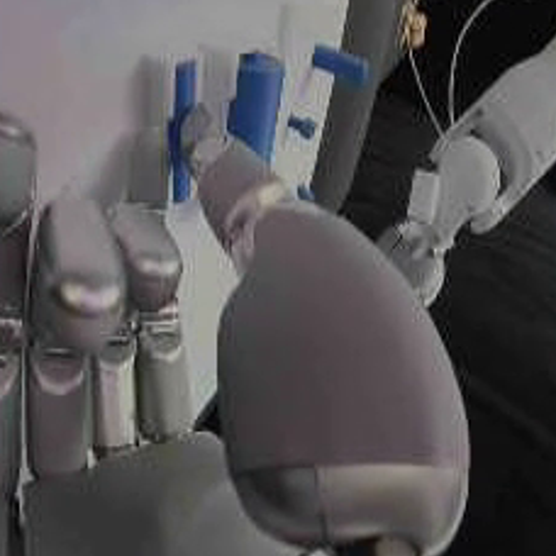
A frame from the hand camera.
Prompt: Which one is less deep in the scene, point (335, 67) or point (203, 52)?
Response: Point (203, 52).

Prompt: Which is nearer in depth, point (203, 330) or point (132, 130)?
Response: Point (132, 130).

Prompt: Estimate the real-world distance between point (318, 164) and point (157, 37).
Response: 13.2 in.

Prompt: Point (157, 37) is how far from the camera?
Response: 4.2 in.

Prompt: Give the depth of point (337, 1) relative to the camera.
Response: 10.4 in.

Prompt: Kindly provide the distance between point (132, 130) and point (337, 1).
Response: 9.7 in.

